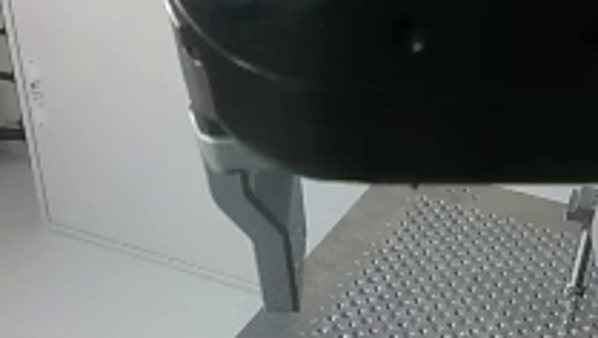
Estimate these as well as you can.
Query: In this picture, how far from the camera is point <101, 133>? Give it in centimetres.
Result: 193.8
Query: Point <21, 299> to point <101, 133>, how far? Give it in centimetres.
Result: 40.6
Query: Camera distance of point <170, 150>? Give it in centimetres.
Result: 187.3
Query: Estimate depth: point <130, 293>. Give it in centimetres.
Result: 198.6
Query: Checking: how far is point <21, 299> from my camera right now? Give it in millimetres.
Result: 1963
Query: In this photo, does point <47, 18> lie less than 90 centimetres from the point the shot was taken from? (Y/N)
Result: N
